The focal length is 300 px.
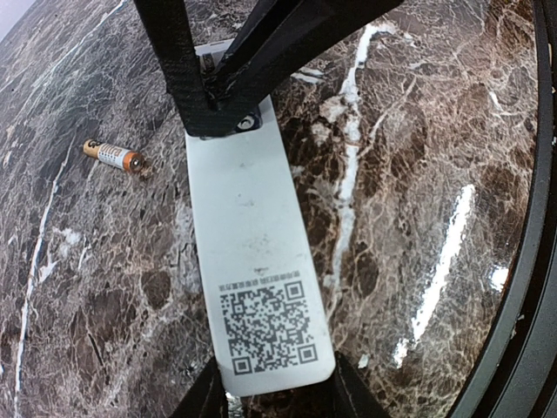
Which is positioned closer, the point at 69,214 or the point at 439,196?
the point at 439,196

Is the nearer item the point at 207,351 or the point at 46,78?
the point at 207,351

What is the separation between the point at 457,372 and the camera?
0.276ft

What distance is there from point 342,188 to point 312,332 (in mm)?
57

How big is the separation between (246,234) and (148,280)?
58mm

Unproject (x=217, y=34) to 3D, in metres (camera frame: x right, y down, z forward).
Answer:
(-0.033, -0.107, 0.158)

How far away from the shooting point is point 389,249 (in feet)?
0.341

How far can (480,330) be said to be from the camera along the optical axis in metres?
0.087

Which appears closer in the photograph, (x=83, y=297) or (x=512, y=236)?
(x=512, y=236)

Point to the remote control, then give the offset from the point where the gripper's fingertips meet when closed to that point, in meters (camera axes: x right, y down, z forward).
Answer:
(251,287), offset (-0.008, -0.031, -0.005)

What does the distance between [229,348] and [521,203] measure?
127 mm

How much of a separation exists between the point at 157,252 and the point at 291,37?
0.329 feet

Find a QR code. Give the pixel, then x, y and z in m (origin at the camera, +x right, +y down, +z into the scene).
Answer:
(265, 326), at (-0.002, 0.034, 0.083)

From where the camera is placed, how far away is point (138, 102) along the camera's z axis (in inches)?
6.10

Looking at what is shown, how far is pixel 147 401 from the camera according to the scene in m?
0.105

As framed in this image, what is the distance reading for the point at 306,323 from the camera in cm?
8.3

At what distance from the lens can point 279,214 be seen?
9.5 cm

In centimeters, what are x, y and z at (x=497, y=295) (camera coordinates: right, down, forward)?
(8.7, 3.3, 8.8)

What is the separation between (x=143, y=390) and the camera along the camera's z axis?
0.107 metres
